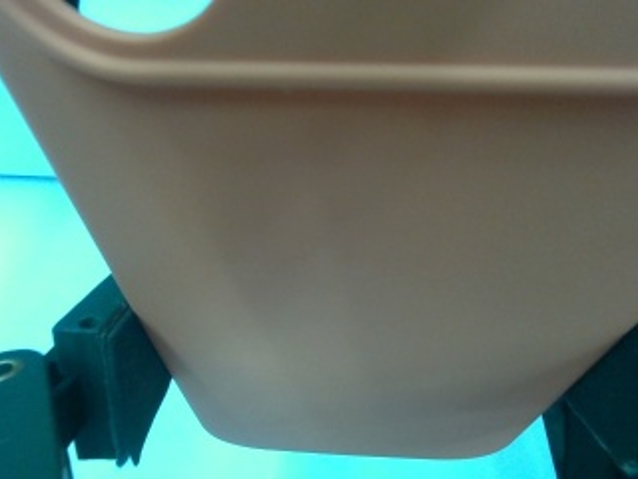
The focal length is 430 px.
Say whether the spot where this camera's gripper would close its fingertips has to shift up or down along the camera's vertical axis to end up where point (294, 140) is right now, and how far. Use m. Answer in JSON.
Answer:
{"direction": "up", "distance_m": 0.018}

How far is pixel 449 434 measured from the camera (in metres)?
0.092

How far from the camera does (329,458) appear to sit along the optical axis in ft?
0.567

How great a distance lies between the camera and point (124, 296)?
2.71 inches

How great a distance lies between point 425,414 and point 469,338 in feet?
0.087

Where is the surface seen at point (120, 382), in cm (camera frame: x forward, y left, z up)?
(6.9, 3.2, -2.3)

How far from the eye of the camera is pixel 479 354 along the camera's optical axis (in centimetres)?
7.1

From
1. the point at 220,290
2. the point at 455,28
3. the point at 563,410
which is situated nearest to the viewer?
the point at 455,28

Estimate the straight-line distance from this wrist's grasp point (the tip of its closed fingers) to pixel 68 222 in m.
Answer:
0.202

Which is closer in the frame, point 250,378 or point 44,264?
point 250,378

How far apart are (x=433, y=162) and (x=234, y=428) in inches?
3.04

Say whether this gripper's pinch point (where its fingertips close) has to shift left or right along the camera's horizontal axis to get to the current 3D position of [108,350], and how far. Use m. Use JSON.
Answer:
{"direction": "left", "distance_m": 0.039}

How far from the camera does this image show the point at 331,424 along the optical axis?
0.091 m

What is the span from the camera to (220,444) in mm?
175

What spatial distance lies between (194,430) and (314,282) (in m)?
0.149

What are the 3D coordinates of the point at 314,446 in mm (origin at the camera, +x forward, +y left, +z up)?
(100, 1, -48)

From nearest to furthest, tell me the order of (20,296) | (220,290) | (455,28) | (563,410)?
1. (455,28)
2. (220,290)
3. (563,410)
4. (20,296)

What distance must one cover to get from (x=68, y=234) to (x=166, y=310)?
0.689ft

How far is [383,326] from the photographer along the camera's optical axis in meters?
0.066

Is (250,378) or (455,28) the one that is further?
(250,378)

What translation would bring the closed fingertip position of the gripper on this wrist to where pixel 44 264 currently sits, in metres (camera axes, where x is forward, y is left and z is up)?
(0.114, 0.154, -0.006)

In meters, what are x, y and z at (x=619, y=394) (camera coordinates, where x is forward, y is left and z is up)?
(0.070, -0.048, -0.025)

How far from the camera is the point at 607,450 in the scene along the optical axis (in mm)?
72

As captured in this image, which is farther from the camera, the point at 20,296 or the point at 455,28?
the point at 20,296

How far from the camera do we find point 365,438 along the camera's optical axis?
9.5 centimetres

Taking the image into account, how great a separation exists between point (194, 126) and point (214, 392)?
0.059 metres
